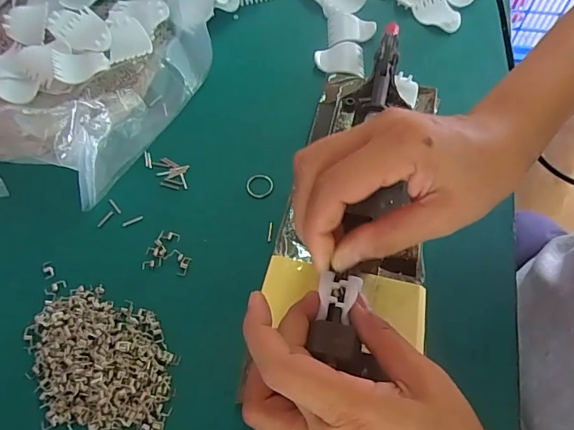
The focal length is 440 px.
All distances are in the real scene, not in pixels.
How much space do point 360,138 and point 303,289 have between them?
0.117 metres

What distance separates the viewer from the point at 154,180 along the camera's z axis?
0.356 m

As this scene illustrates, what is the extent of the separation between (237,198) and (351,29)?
0.674 feet

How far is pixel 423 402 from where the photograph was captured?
0.699ft

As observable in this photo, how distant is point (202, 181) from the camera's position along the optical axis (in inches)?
14.01

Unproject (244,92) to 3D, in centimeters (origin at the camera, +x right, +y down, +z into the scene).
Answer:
(-3.9, -11.1, 40.4)

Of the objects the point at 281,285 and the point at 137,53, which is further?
the point at 137,53

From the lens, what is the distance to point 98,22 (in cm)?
40.8

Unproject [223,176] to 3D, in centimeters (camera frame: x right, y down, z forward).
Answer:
(-5.1, -3.1, 35.9)

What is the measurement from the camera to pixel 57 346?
11.11 inches

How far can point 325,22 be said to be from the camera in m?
0.436

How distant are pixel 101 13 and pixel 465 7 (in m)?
0.352

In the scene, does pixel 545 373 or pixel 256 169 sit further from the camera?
pixel 256 169

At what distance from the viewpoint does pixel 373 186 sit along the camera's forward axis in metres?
0.218

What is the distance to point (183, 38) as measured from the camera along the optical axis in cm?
41.7

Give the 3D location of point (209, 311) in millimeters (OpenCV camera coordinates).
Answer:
(-58, 73, 334)

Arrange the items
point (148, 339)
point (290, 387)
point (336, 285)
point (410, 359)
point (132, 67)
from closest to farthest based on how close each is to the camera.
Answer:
point (290, 387)
point (410, 359)
point (336, 285)
point (148, 339)
point (132, 67)

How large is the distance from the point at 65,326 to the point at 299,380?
0.172m

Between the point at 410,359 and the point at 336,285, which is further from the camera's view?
the point at 336,285

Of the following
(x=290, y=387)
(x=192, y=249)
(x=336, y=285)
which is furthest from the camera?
(x=192, y=249)

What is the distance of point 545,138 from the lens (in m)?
0.255

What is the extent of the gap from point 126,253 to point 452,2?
390 millimetres

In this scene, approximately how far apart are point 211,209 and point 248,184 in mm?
35
